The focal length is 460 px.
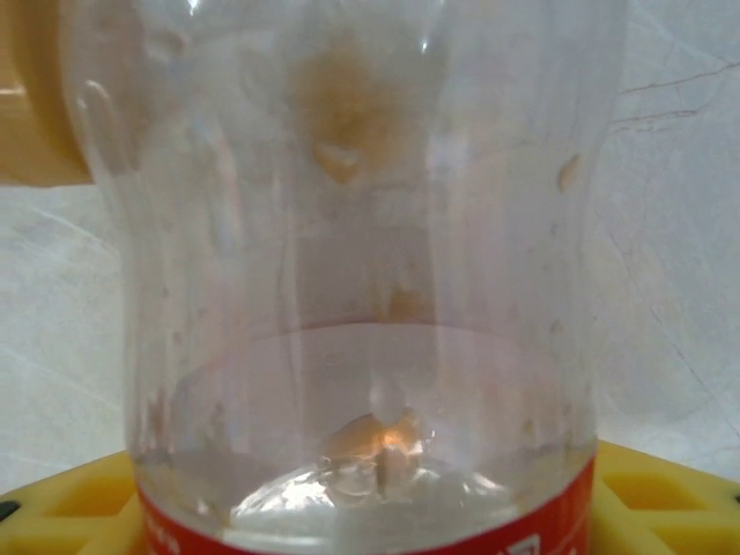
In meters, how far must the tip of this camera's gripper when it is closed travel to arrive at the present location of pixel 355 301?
0.031

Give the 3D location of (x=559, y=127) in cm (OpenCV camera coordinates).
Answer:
(4.0, -3.1, 9.3)

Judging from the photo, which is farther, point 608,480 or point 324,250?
point 324,250

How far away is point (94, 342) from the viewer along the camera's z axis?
0.342ft

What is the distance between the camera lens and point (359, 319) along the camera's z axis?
0.099m

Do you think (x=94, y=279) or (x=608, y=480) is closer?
(x=608, y=480)

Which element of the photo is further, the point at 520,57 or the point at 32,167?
the point at 520,57

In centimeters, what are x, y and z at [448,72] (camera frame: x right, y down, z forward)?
(1.7, -4.2, 9.2)

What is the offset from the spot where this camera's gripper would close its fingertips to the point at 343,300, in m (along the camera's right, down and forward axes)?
(-0.006, -0.031, 0.006)

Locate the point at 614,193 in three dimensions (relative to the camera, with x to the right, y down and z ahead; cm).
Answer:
(5.3, -1.8, 9.5)

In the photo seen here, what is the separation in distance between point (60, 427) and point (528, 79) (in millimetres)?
132

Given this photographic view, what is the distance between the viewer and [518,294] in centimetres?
9.9

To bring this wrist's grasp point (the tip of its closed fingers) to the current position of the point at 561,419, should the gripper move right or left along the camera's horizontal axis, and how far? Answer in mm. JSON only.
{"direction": "right", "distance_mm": 43}

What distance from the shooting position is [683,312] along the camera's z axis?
0.324 ft

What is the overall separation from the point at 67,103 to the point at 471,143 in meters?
0.071

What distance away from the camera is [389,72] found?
0.303 ft

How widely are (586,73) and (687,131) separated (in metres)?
0.024

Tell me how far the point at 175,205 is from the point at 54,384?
0.052 meters

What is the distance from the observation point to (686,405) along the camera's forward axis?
0.102 meters

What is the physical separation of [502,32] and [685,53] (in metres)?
0.037

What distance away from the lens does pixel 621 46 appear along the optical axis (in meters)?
0.090

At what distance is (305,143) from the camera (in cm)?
9.4

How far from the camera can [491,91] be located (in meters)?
0.092

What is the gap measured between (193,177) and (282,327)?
0.038 metres
